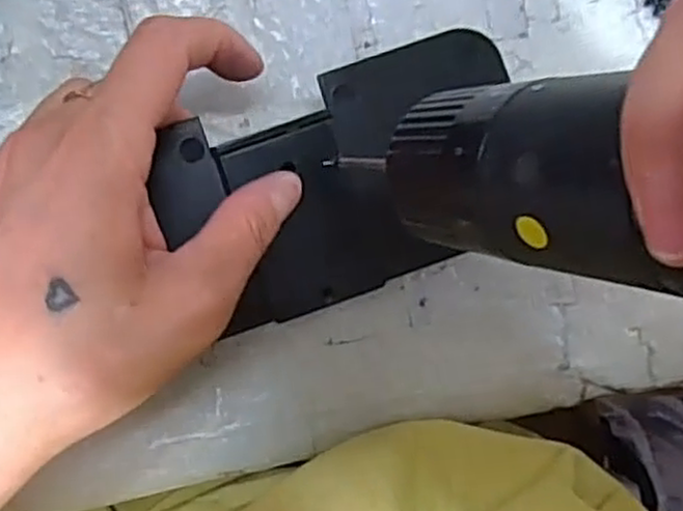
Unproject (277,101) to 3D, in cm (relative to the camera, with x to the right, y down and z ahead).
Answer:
(-2.4, -5.4, 27.1)

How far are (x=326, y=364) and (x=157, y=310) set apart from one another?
0.322 feet

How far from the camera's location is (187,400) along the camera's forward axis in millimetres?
264

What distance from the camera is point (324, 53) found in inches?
10.83

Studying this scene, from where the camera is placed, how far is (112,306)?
18.4cm

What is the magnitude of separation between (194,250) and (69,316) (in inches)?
1.56

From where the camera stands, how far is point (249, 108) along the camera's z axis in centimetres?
27.0

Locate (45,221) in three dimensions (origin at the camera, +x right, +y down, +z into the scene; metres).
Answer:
(-0.075, -0.009, 0.184)

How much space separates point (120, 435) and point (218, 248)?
0.09 m

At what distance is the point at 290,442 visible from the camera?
273 millimetres

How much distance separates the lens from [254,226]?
0.711 feet

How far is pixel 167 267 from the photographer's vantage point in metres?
0.20

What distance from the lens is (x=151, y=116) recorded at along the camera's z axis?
0.20 m

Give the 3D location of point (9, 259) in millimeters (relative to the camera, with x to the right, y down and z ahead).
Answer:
(-84, 1, 183)

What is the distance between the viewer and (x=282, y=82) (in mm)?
271
